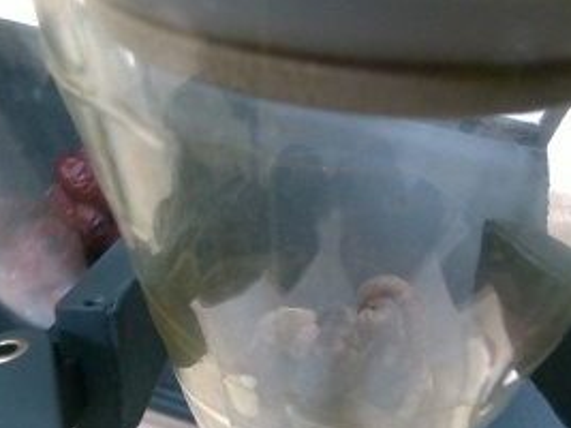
From the camera's viewpoint, the farther of point (75, 367) and point (178, 411) is point (178, 411).
Straight-line distance, point (178, 411) to point (84, 238): 7.1 cm.
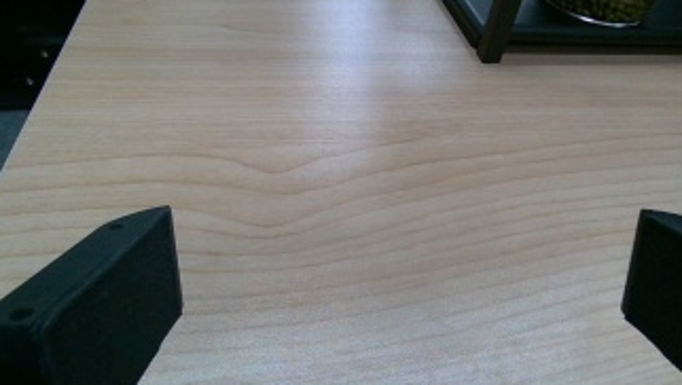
From the camera's viewpoint, the farther of point (483, 290) and point (130, 85) is point (130, 85).
Straight-line distance, point (130, 85) to point (58, 280): 15.4 cm.
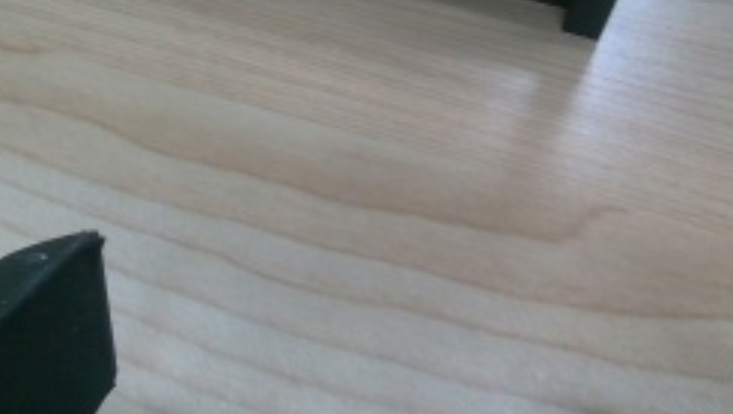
From the camera's viewpoint, the farther of point (505, 212) and point (67, 361) is point (505, 212).
Straight-line distance, point (648, 373) to point (689, 341): 1.2 cm.
